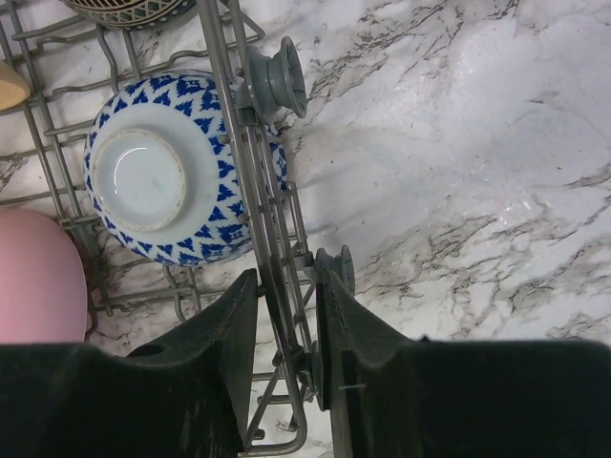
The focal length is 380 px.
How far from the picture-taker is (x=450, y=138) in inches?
8.19

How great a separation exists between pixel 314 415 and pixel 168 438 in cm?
23.0

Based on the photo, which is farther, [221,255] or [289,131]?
[289,131]

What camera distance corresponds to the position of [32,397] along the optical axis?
33 mm

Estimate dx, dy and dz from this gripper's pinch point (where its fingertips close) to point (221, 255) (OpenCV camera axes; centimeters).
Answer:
(-4.0, -0.7, 4.9)

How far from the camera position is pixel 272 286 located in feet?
0.47

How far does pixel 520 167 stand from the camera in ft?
0.67

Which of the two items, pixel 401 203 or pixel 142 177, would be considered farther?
pixel 401 203

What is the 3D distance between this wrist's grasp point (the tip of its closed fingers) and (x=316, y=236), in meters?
0.09

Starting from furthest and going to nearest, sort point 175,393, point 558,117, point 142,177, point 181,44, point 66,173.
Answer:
point 66,173 > point 181,44 > point 558,117 > point 142,177 > point 175,393

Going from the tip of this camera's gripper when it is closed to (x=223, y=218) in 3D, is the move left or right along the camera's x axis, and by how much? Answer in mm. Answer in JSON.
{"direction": "left", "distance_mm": 35}

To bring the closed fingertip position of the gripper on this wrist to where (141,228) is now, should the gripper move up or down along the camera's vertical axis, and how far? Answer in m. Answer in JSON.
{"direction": "up", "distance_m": 0.021}

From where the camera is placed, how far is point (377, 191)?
222 millimetres

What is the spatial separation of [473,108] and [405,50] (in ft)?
0.16

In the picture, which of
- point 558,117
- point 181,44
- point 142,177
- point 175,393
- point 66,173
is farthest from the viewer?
point 66,173

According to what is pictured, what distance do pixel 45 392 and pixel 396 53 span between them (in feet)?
0.70

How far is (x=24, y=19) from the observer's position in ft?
0.76

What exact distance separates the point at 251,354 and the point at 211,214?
8.1 cm

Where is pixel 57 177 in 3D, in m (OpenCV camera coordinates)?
(-0.173, -0.037, 0.255)

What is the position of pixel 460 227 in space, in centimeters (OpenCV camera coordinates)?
(8.9, -0.2, 21.8)

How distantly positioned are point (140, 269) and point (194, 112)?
138 millimetres

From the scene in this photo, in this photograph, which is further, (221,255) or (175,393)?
(221,255)

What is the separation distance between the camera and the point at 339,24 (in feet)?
0.67

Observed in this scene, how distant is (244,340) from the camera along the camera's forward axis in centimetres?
10.9

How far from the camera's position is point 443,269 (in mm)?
226

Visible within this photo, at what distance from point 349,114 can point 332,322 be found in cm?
14.3

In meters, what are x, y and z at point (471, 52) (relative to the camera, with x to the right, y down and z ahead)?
(0.086, -0.095, 0.196)
